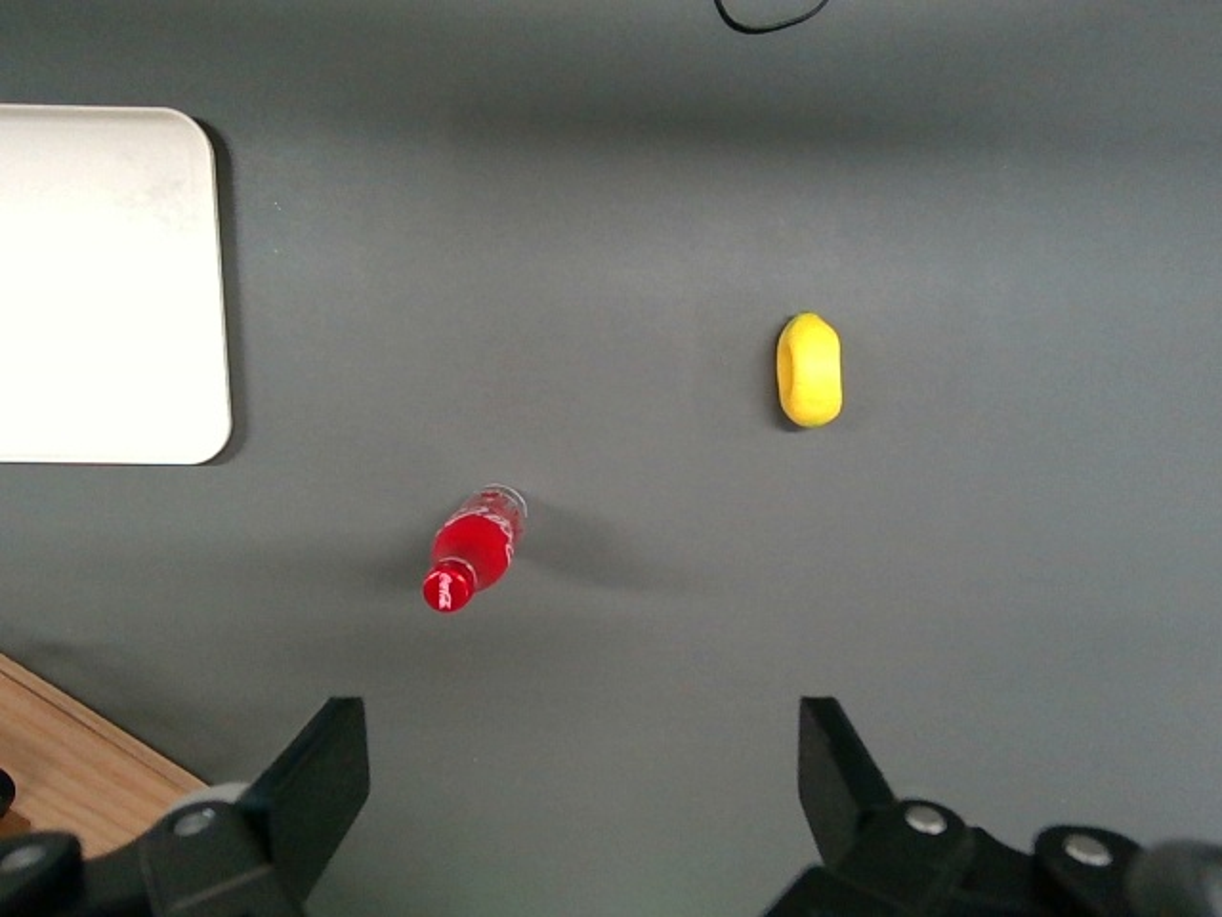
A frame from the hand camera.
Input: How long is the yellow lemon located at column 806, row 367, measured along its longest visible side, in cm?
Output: About 8.6 cm, I think.
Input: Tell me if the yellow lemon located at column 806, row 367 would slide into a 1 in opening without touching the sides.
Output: no
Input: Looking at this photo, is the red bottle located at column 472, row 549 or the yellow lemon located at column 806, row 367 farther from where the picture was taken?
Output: It would be the yellow lemon.
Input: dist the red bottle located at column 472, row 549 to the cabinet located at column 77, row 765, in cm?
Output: About 40.0 cm.
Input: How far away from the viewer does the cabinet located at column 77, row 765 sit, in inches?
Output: 22.6 in, roughly.
